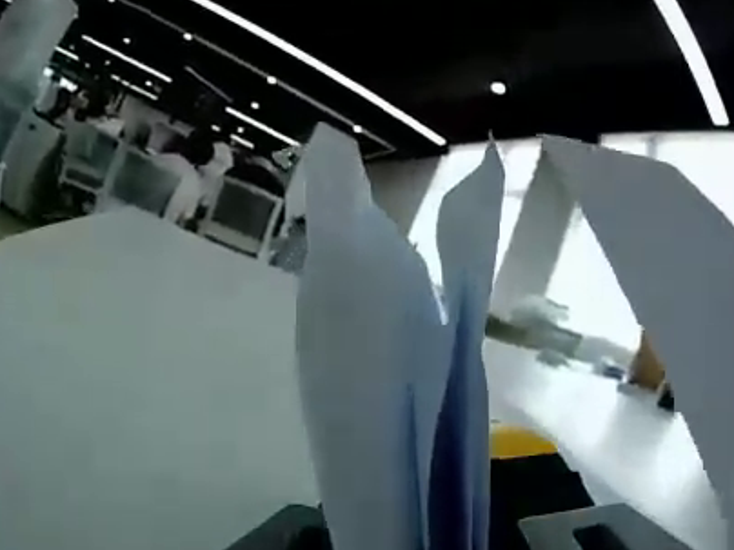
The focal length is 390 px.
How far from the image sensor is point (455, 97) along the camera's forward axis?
12.131ft

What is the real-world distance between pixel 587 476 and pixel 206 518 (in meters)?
0.317

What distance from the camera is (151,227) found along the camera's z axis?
737 millimetres

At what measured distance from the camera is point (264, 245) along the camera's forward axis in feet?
7.615

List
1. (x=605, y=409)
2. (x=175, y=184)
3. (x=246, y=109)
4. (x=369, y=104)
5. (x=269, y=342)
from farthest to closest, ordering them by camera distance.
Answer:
1. (x=246, y=109)
2. (x=369, y=104)
3. (x=175, y=184)
4. (x=605, y=409)
5. (x=269, y=342)

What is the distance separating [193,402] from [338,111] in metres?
5.866

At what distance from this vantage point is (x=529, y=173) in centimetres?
348.1

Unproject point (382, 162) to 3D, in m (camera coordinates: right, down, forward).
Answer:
(0.236, -1.939, 6.436)

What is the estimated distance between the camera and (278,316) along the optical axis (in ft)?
1.757

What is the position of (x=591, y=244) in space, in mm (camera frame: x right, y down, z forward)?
(1782, -226, 2677)

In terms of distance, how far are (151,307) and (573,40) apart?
2959mm

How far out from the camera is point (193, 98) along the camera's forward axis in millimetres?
2470

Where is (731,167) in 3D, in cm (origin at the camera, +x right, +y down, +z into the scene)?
(253.6, -71.9, 169.8)

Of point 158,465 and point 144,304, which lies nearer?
point 158,465

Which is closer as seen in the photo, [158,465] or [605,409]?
[158,465]

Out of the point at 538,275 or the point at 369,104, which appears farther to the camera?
the point at 369,104

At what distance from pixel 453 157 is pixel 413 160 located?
3.144ft

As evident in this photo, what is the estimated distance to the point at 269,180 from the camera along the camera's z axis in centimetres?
234.1

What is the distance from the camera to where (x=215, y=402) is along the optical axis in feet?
0.747

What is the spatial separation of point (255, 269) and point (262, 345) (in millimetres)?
512

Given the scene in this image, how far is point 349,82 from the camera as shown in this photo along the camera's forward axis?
12.886 ft

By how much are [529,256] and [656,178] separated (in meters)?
3.243

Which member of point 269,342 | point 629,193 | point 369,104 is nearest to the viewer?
point 629,193
